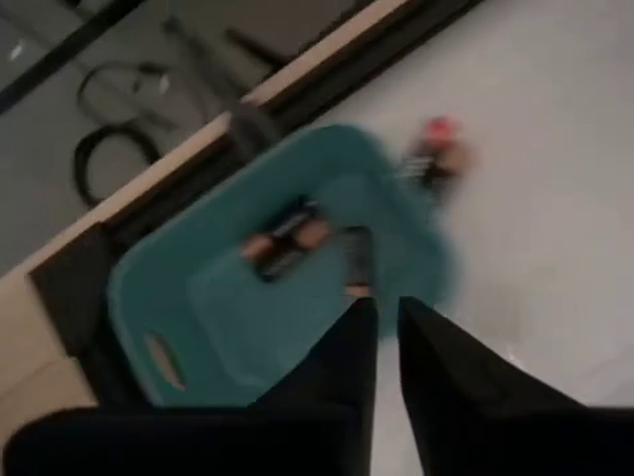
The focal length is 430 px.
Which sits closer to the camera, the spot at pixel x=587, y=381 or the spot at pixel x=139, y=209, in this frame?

the spot at pixel x=587, y=381

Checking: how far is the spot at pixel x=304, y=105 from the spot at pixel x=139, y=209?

11.9 cm

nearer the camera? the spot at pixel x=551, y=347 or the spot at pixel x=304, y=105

the spot at pixel x=551, y=347

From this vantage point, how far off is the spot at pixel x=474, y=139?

23.4 cm

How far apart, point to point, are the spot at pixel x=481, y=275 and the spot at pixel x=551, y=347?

5.1 cm

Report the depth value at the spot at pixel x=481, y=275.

22.7 cm

